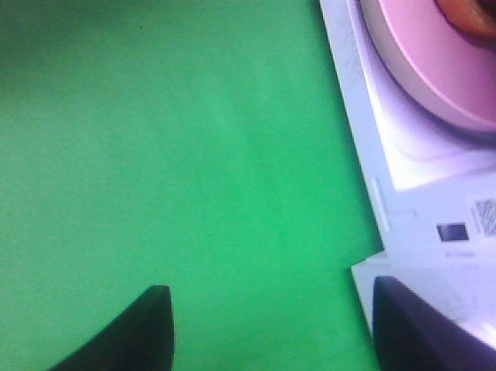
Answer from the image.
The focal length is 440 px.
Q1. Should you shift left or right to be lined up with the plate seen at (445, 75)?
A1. For the plate seen at (445, 75), it's right.

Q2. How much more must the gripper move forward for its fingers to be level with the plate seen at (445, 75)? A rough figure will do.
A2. 22 cm or so.

